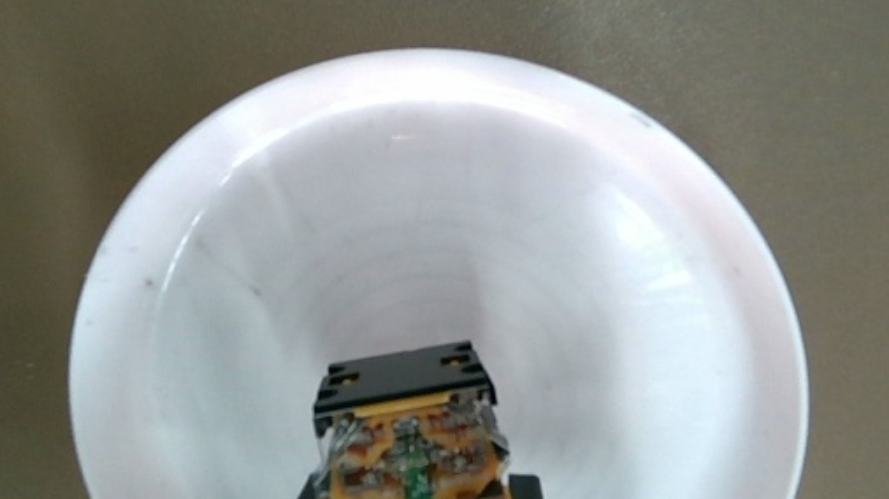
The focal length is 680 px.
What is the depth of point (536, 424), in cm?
18.6
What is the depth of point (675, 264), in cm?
17.0
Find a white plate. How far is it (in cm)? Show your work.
Location: (382, 202)
Opposite edges: (78, 315), (797, 322)
Apparent size = √((797 − 78)² + (322 − 315)²) = 719 px
Physical size ≈ 17.5 cm
Distance from the camera = focal length × physical size ÷ apparent size = 680 × 17.5 ÷ 719 = 16.6 cm
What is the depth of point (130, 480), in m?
0.18
